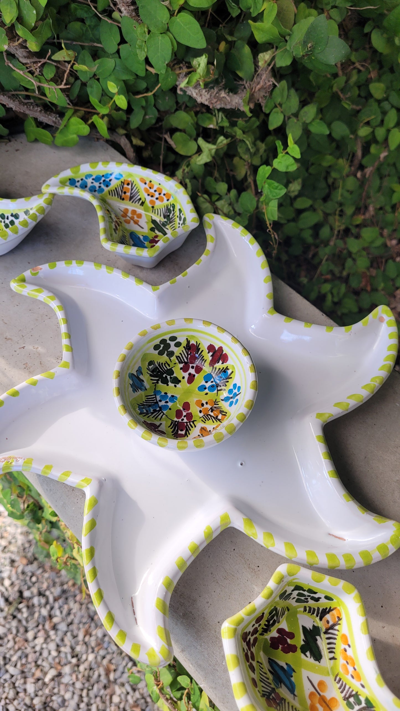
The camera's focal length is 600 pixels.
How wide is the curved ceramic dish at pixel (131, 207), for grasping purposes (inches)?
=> approx. 3.2 inches
